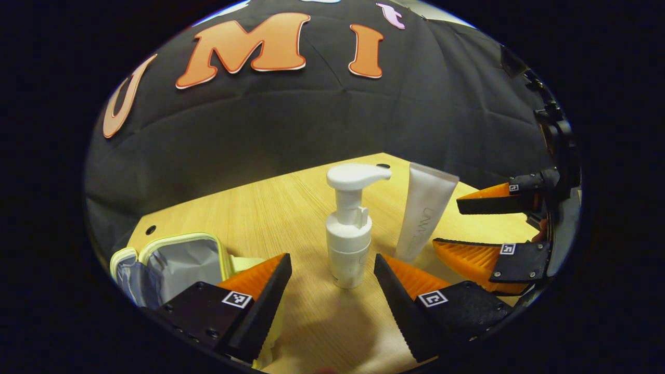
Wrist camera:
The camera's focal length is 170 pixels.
Quick one: depth of pixel <275, 165>?
a. 257 millimetres
b. 542 millimetres
b
How far off is pixel <275, 165> from pixel <424, 203>?
a. 961 millimetres
b. 1877 millimetres
c. 492 millimetres
d. 252 millimetres
c
how far away is pixel <304, 100> from pixel <448, 247>
a. 128 millimetres
b. 62 millimetres
c. 265 millimetres
d. 547 millimetres
d
